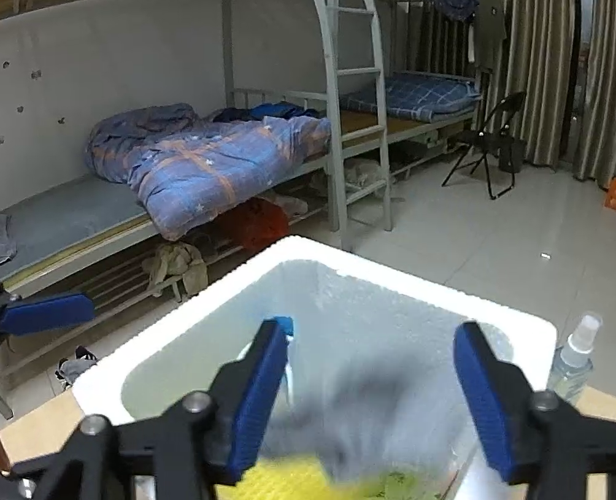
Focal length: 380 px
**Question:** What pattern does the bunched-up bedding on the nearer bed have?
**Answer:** Plaid stripes with small stars

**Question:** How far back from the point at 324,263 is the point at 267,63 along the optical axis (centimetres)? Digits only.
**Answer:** 222.7

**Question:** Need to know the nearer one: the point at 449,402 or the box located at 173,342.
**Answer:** box located at 173,342

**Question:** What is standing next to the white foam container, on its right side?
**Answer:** A clear spray bottle is standing to the right of the white foam container.

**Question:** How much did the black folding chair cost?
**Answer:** The photo can't tell me what the chair cost.

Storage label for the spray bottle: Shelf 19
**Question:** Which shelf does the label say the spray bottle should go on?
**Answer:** The label says the spray bottle should go on shelf 19.

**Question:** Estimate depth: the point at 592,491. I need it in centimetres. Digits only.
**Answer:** 18.9

